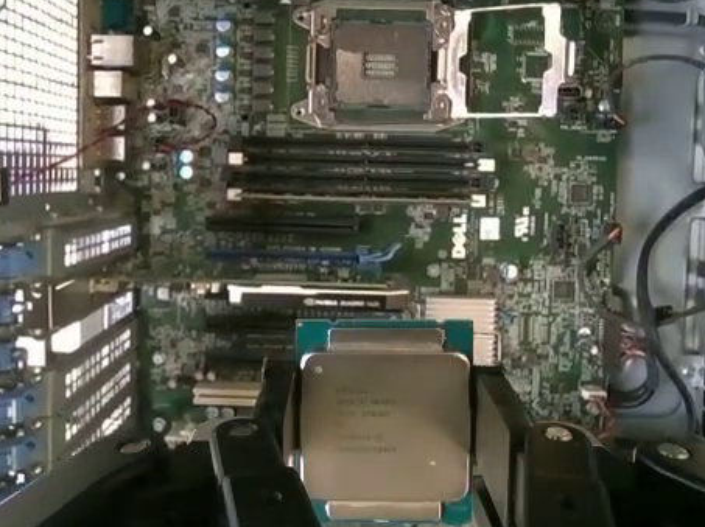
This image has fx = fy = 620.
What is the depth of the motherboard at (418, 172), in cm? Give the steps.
Real size ≈ 29.2 cm
Opposite edges: (123, 175), (615, 171)
Size in the image = √((615 - 123)² + (175 - 171)²) = 492 px
Distance = focal length · real size / size in the image = 620 · 29.2 / 492 = 36.8 cm
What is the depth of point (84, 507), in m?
0.087
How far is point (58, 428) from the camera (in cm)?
27.3
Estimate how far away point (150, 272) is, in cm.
32.8
